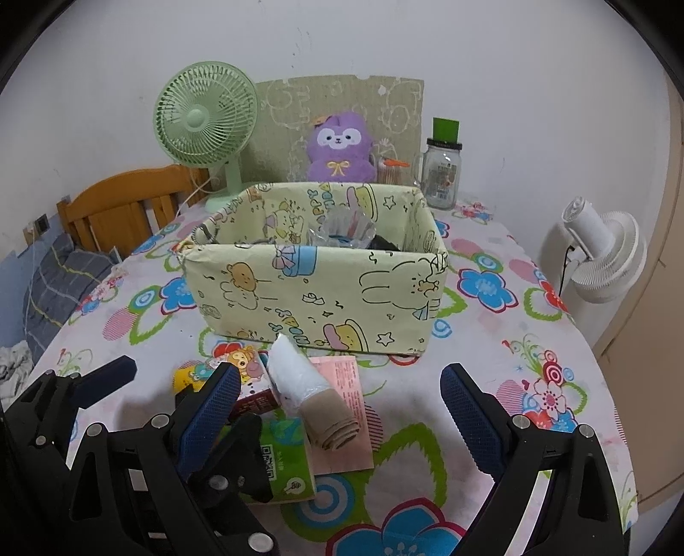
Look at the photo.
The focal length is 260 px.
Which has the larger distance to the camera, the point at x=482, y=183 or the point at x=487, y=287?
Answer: The point at x=482, y=183
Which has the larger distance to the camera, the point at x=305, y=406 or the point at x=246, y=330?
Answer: The point at x=246, y=330
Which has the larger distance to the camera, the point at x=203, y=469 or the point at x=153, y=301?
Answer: The point at x=153, y=301
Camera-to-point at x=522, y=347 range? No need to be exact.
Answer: About 21 centimetres
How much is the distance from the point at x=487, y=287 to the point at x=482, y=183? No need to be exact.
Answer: About 43 centimetres
